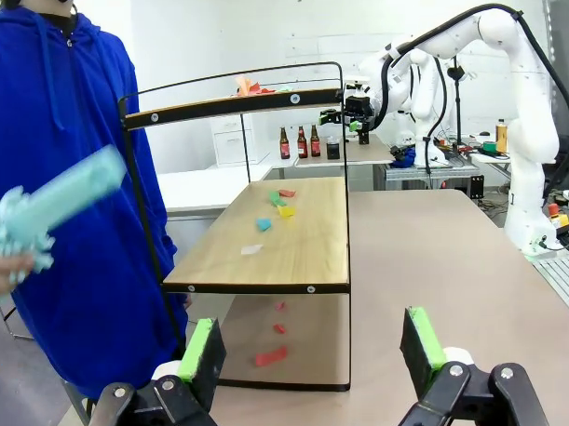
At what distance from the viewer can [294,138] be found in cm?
239.6

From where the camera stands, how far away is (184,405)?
91 millimetres

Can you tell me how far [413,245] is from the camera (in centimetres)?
70.9

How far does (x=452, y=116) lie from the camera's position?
2.741 meters

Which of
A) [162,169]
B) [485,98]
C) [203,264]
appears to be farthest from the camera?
[485,98]

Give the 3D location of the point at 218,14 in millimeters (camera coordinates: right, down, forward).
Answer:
(-642, -1925, 2844)

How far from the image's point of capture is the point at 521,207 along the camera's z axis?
32.35 inches

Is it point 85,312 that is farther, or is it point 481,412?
point 85,312

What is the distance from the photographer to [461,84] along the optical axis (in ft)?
9.228

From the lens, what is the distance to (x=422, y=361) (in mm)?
112

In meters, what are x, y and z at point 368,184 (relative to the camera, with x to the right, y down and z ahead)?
(0.697, -0.238, 2.752)

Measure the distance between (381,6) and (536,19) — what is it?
2000 mm

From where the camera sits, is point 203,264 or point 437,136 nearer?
point 203,264

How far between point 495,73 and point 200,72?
281.7 centimetres

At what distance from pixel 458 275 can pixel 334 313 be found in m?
0.254

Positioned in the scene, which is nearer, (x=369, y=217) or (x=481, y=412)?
(x=481, y=412)

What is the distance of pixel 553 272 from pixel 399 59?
796 mm

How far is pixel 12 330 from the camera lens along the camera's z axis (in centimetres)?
166.6

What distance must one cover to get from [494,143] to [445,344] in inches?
76.65

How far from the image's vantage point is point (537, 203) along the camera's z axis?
2.603 ft

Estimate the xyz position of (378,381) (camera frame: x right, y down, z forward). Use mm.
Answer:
(118, 211, 376)

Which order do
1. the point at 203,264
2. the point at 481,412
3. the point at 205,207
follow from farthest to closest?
the point at 205,207 → the point at 203,264 → the point at 481,412

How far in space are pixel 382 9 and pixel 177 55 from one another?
6.413ft
